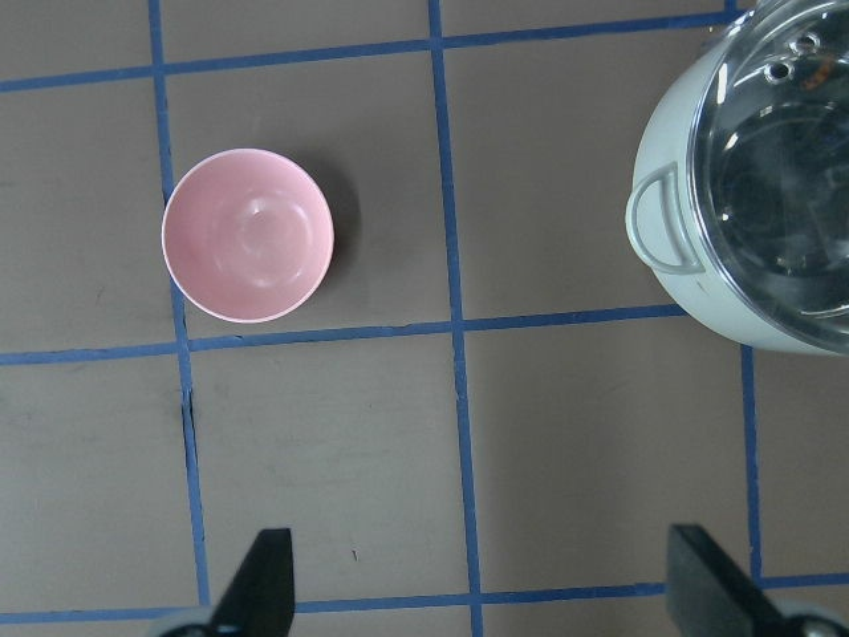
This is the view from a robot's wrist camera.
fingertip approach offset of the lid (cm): 32.3
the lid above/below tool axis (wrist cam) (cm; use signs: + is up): 17.0
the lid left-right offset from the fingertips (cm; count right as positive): 24.8
